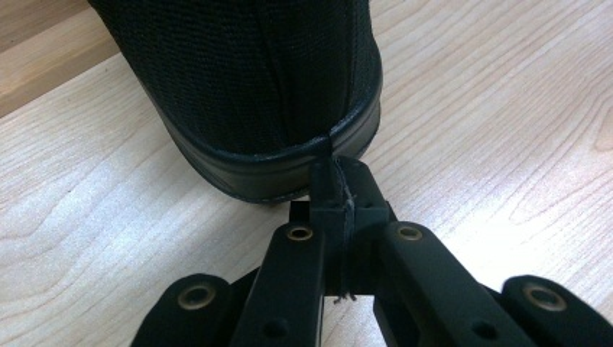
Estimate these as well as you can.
closer one? pixel <275, 224> / pixel <446, 38>
Tell me briefly. Pixel <275, 224> is nearer the lens.
Taking depth into account, what's the distance between pixel <446, 38> and pixel <545, 93>? Give it in millimetres. A rough figure will do. Tell me briefly. approx 56 millimetres
Guess how far pixel <138, 100> is from the lens. Give it in millimetres. A rough figure will do. Tell me briefly. The camera is 147 millimetres from pixel <138, 100>.
how far away is pixel <545, 93> from the camera in this shot
Give it in millimetres. A rough figure will do. Tell me briefly. Maybe 155 millimetres.
How far away from the viewer does pixel <18, 122> sit? Give it in millimetres. A rough figure will do. Tell me briefly. The camera is 142 millimetres from pixel <18, 122>.
From pixel <18, 122>, how far is pixel <275, 224>? Give it in millimetres. A rough figure will do. Tell me briefly. roughly 127 millimetres
How far does the camera sit from pixel <67, 194>? Give it in millimetres. A rough figure will do. Tell me briefly. 135 millimetres, roughly.
In this picture, how far from the camera is pixel <548, 148>? Give it in millimetres. A rough figure will do. Tell me briefly. Approximately 147 millimetres.
